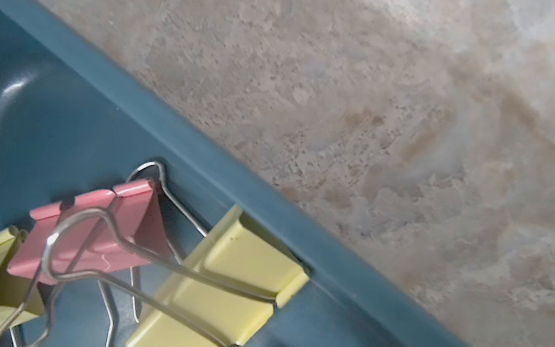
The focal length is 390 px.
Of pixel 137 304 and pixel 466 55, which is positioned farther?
pixel 137 304

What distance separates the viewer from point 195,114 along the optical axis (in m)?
0.143

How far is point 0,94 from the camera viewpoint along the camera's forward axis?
0.155 meters

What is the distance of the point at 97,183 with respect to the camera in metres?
0.148

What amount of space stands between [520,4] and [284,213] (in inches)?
4.05

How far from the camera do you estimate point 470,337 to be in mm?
117

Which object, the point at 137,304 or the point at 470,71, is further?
the point at 137,304

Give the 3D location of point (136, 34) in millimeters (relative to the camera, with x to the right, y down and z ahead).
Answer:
(-52, -47, 151)

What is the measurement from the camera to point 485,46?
0.120 meters

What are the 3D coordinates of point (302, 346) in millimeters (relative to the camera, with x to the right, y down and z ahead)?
(8, 54, 128)

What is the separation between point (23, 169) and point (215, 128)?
0.079m

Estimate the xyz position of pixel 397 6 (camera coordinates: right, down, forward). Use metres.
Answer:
(0.038, -0.049, 0.127)

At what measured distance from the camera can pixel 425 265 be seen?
122 mm

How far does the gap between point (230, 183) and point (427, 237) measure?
0.259ft

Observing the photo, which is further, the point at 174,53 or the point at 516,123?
the point at 174,53

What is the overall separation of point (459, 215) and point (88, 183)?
0.429 ft

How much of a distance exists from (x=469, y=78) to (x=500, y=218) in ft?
0.133

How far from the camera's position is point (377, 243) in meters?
0.126

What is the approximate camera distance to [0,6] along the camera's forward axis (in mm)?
83

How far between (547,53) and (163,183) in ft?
0.419

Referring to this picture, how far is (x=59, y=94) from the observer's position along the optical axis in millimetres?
152
